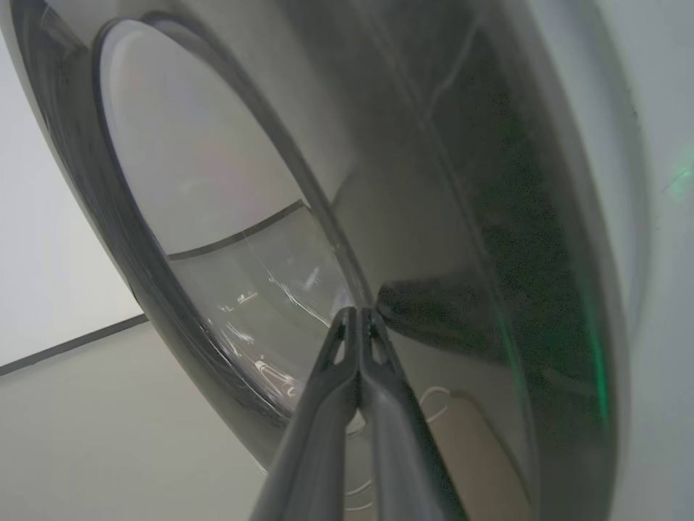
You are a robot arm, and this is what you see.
the point at (x=172, y=499) depth value: 0.65 meters
the point at (x=168, y=472) distance from the point at (x=673, y=98): 0.91 meters
the point at (x=640, y=93) distance from lens: 0.09 meters
viewer distance to the point at (x=168, y=472): 0.71 meters
depth to the point at (x=622, y=116): 0.10 meters
camera range to the point at (x=236, y=459): 0.68 meters
estimated 3D distance, the point at (x=168, y=419) to the point at (x=640, y=93): 1.02 meters
